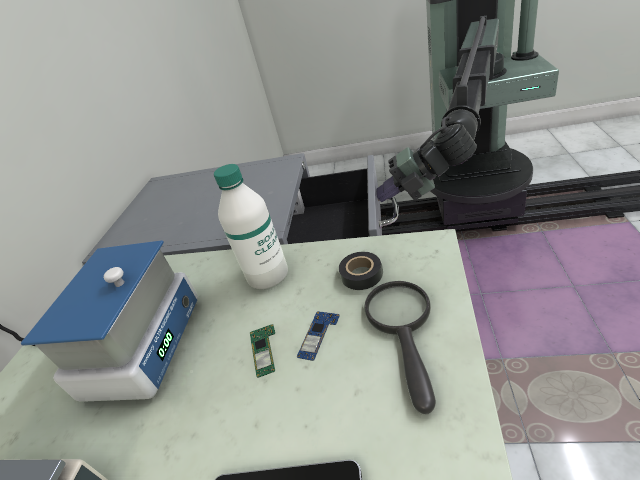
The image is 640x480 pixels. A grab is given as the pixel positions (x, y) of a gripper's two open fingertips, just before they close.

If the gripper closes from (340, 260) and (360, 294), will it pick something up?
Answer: Yes

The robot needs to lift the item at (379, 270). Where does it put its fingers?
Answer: [[334, 278], [388, 267]]

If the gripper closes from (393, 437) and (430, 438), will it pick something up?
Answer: No

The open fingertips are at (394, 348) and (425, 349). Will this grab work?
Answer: Yes

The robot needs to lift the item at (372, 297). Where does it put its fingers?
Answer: [[363, 321], [435, 318]]

